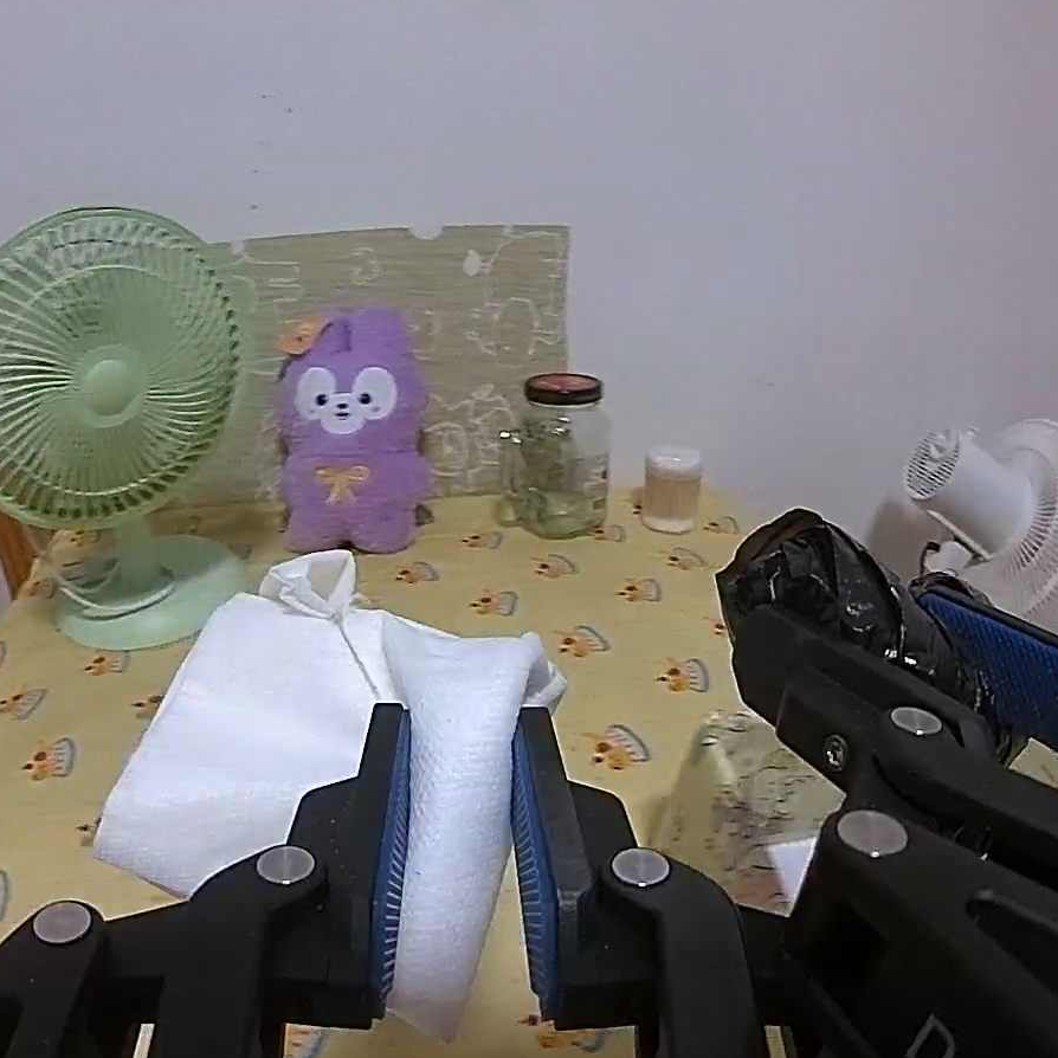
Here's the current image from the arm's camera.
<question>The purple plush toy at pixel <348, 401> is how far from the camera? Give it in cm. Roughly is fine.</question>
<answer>63 centimetres</answer>
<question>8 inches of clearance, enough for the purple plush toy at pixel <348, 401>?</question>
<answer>Yes</answer>
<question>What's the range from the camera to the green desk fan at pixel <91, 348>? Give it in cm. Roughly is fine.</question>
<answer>40 centimetres</answer>
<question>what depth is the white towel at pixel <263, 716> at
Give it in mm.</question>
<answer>131 millimetres</answer>
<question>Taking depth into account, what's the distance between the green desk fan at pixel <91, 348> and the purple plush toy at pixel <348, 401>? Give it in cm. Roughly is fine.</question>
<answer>27 centimetres</answer>
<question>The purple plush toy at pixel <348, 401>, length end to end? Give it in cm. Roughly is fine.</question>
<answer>22 centimetres</answer>
